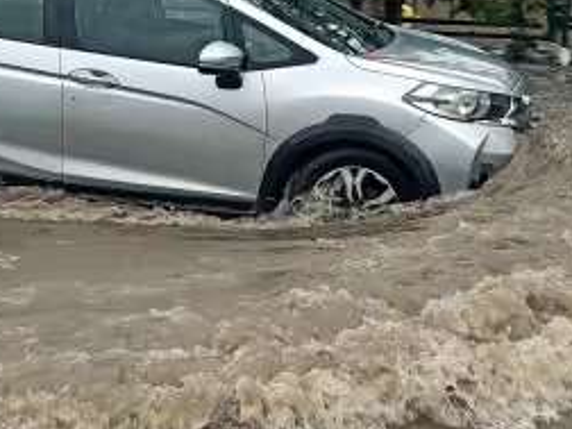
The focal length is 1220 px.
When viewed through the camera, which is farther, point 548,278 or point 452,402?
point 548,278

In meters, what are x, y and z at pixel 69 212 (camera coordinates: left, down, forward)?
(1.05, -0.01, 5.87)

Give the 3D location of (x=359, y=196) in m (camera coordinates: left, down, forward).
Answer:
(-0.34, -0.09, 5.77)

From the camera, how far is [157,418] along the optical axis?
3.64 meters

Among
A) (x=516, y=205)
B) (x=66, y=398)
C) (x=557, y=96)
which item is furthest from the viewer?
(x=557, y=96)

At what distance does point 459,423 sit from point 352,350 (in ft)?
1.40

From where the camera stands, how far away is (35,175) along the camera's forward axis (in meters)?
6.15

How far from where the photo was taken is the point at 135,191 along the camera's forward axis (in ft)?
19.8

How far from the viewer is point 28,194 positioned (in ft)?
20.1

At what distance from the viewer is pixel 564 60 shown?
1006 cm

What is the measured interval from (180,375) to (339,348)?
0.53 metres

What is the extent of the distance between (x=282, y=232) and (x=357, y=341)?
158 cm

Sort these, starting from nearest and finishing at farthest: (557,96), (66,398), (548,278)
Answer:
(66,398) → (548,278) → (557,96)

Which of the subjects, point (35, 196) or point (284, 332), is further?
point (35, 196)

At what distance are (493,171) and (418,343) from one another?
186cm

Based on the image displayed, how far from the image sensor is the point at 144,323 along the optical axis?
4310mm

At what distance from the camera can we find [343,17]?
659 cm

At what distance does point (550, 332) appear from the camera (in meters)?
4.22

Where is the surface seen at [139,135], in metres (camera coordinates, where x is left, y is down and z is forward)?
(0.72, -0.39, 5.93)

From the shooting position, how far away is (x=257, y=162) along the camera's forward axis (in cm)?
582

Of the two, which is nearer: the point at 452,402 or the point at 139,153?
the point at 452,402

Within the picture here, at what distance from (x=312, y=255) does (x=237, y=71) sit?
114 centimetres

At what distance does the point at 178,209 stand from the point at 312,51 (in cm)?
103
